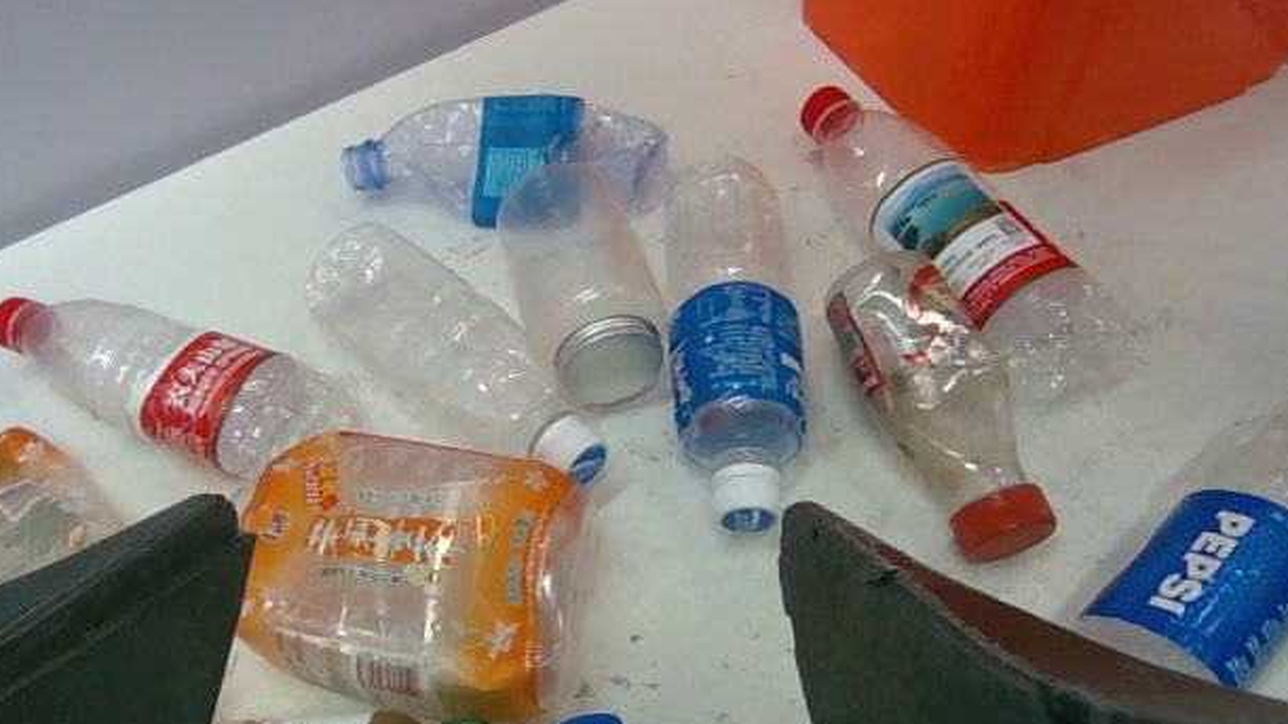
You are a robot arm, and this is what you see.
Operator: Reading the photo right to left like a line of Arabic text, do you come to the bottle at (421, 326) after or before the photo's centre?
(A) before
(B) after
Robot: (B) after
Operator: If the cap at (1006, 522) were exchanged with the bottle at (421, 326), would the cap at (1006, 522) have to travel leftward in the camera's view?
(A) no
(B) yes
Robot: (B) yes
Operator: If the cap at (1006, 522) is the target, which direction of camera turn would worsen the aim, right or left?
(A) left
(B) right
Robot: (A) left
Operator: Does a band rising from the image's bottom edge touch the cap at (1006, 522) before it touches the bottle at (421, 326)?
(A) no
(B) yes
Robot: (B) yes
